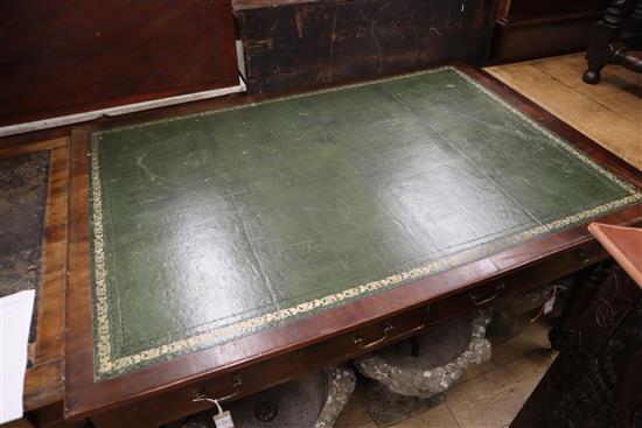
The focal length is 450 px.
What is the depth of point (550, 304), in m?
1.485
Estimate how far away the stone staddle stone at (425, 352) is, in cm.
129.4
